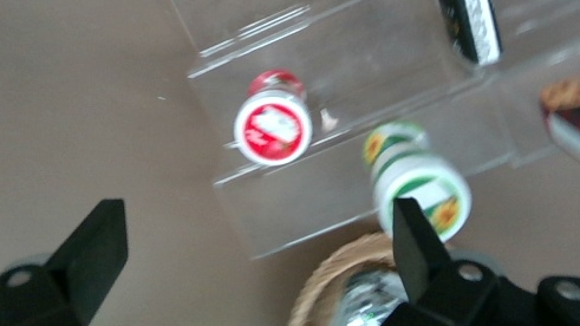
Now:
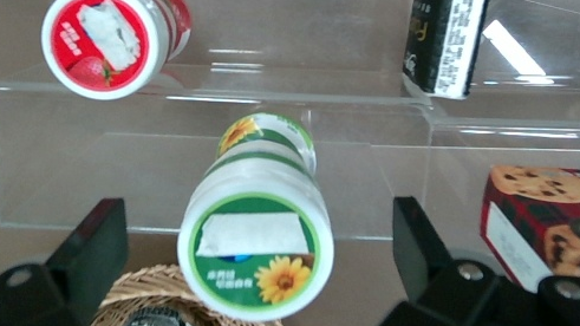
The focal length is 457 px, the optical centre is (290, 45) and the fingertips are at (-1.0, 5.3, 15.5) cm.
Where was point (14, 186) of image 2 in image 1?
[253, 233]
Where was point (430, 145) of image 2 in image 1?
[494, 95]
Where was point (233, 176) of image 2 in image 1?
[393, 177]
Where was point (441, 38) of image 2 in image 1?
[469, 30]
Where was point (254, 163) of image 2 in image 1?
[399, 163]
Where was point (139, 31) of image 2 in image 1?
[292, 114]
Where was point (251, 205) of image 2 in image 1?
[410, 186]
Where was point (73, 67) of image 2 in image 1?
[264, 152]
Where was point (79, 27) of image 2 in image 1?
[258, 129]
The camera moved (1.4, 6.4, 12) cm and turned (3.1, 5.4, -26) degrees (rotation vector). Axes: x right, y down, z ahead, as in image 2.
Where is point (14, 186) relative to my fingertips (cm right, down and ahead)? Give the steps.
Match in image 1: (253, 233)
Lens distortion: small
With the camera's turn undone = (253, 233) rotated by (-3.1, -5.4, 26) degrees = (121, 219)
Parallax in x = 121 - 14 = 107 px
Pixels from centre = 121 - 290 = -169 px
Depth = (focal length * move right - pixels from centre * move ahead) / parallax = (457 * 1.4 - (-169) * 12) / 107 = (639.8 - (-2028)) / 107 = 2667.8 / 107 = 24.9 cm
Right of the camera ~ -15.2 cm
Down from the camera ~ 7.8 cm
Offset = (right, down, depth) - fingertips = (-15.2, 7.8, 24.9) - (-1.0, 5.3, 15.5) = (-14.2, 2.5, 9.4) cm
Between the fingers? no
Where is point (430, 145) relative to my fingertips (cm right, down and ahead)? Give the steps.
Match in image 1: (494, 95)
Lens distortion: small
With the camera's turn undone = (494, 95) rotated by (-3.1, -5.4, 26) degrees = (401, 191)
Parallax in y = 191 - 145 = 46 px
Pixels from centre = 191 - 45 = 146 px
Depth = (focal length * move down - pixels from centre * move ahead) / parallax = (457 * 6.4 - 146 * 12) / 46 = (2924.8 - 1752) / 46 = 1172.8 / 46 = 25.5 cm
Right of the camera = (x - centre x) * depth / focal length = (430 - 290) * 25.5 / 457 = 7.8 cm
Down from the camera = (y - centre y) * depth / focal length = (145 - 45) * 25.5 / 457 = 5.6 cm
Offset = (right, down, depth) - fingertips = (7.8, 5.6, 25.5) - (-1.0, 5.3, 15.5) = (8.8, 0.3, 10.0) cm
Between the fingers? no
